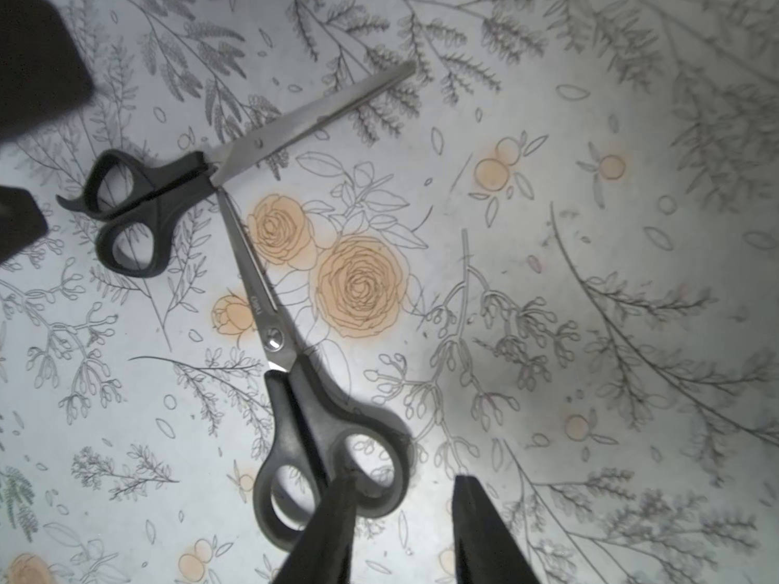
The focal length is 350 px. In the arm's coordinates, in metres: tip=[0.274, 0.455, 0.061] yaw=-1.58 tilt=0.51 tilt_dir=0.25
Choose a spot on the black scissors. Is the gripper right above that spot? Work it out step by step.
Black scissors: pixel (173, 185)
Spot straight below the gripper: (421, 436)
Error right in the image ~ -0.104 m
Error up in the image ~ 0.095 m
Image right, in the arm's axes = (cos(yaw), sin(yaw)) = (cos(-1.58), sin(-1.58)) = (-0.009, -1.000)
Image up, in the arm's axes = (-sin(yaw), cos(yaw)) = (1.000, -0.009)
Move = error right * image right + error up * image up = -0.104 * (-0.009, -1.000) + 0.095 * (1.000, -0.009) = (0.096, 0.103) m
Target = tip + move = (0.274, 0.455) + (0.096, 0.103) = (0.370, 0.558) m
Distance to move = sqrt(0.096**2 + 0.103**2) = 0.141 m
Lined up (within 0.02 m)? 0.141 >= 0.02, so no
